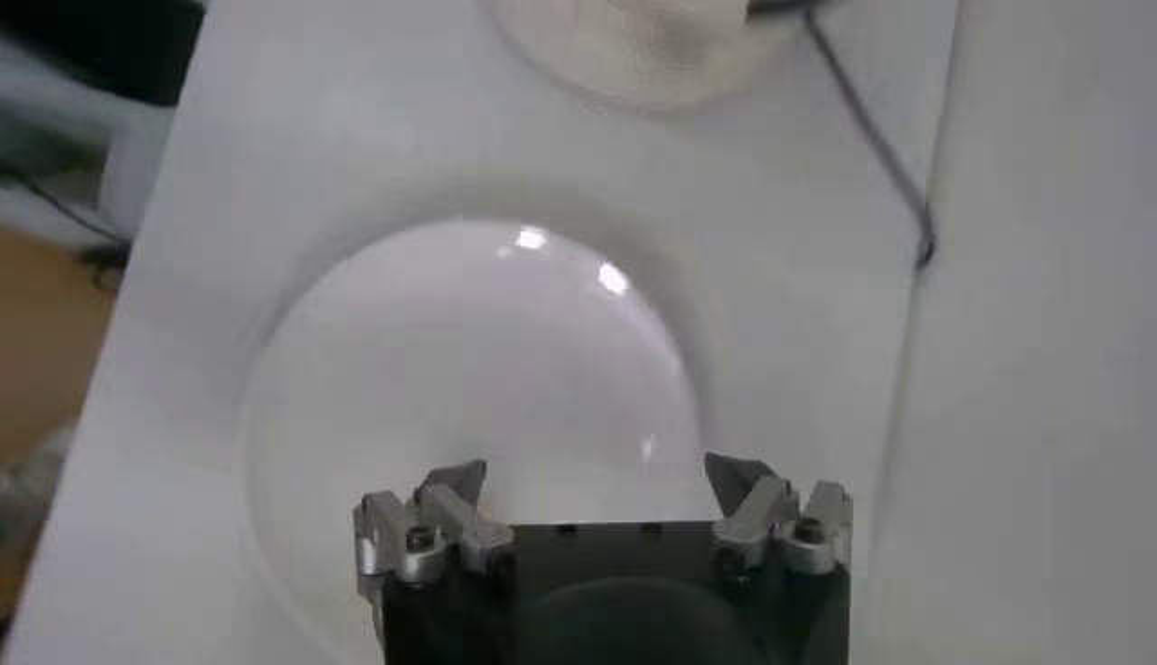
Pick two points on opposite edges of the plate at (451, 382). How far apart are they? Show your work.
Physical size ≈ 30.4 cm
Opposite edges: (253, 499), (665, 330)
Apparent size = √((665 − 253)² + (499 − 330)²) = 445 px
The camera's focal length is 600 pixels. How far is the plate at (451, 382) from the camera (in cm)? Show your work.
Depth = focal length × physical size / apparent size = 600 × 30.4 / 445 = 41.0 cm
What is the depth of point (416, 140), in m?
0.438
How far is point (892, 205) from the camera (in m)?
0.521
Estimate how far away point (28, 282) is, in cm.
98.6
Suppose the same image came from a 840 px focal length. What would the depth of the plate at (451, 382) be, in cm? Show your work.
Depth = focal length × physical size / apparent size = 840 × 30.4 / 445 = 57.4 cm
